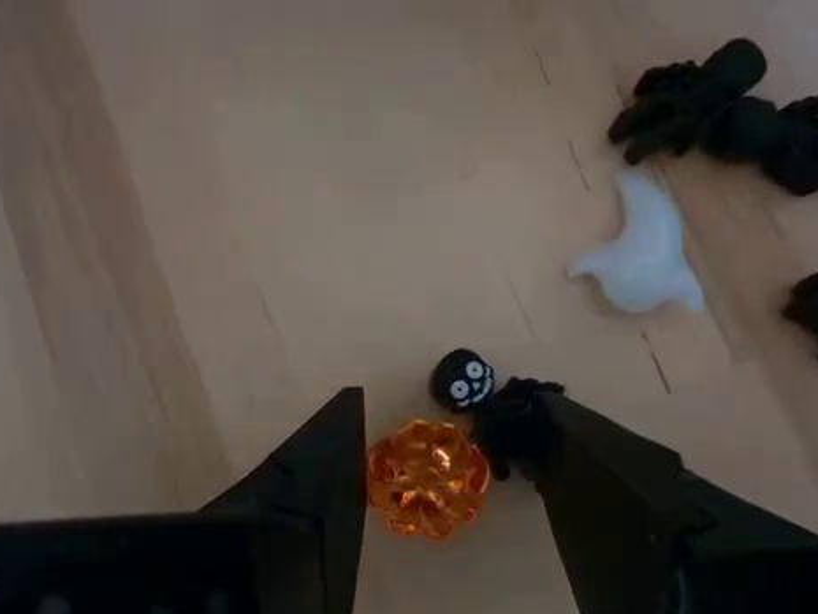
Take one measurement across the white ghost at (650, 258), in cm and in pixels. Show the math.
Real size ≈ 2.4 cm
Endpoints: (624, 309), (677, 209)
Apparent size = √((677 − 624)² + (309 − 209)²) = 113 px
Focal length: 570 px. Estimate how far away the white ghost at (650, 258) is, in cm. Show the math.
Distance from the camera = focal length × real size ÷ apparent size = 570 × 2.4 ÷ 113 = 12.1 cm
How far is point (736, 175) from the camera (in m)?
0.122
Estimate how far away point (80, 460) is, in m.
0.111
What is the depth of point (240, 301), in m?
0.116
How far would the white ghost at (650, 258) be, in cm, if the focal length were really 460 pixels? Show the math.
Distance from the camera = focal length × real size ÷ apparent size = 460 × 2.4 ÷ 113 = 9.8 cm
